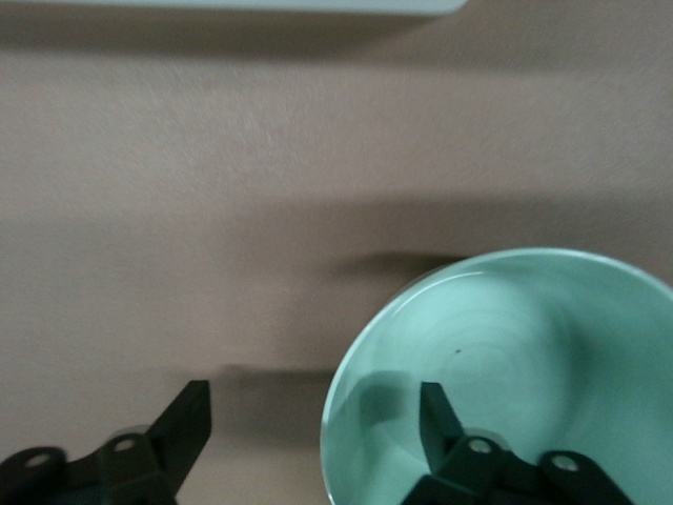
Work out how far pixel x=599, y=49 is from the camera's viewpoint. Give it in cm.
14
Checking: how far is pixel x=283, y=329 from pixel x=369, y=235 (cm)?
5
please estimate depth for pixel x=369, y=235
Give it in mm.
154
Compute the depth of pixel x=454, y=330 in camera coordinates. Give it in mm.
159
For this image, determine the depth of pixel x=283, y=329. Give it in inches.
6
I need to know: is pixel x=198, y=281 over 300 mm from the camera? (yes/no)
no
